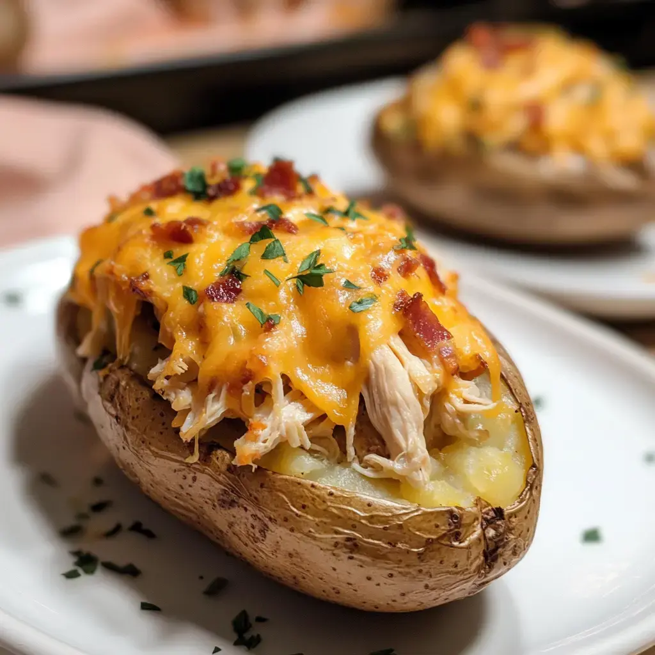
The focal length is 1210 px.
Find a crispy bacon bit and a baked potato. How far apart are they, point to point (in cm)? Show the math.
Crispy bacon bit: at (427, 328), depth ≈ 25.1 cm
Baked potato: at (302, 386), depth ≈ 24.3 cm
Gap in the image plane ≈ 2.8 cm
Depth gap = 25.1 - 24.3 = 0.8 cm
Total distance = √(gap in the image plane² + depth gap²) = √(2.8² + 0.8²) = 2.9 cm
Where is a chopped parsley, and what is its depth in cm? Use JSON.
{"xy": [310, 272], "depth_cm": 25.5}
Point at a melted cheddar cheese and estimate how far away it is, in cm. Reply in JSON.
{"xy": [306, 318], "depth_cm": 25.2}
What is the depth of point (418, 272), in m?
0.26
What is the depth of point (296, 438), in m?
0.24
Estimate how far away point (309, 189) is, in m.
0.30
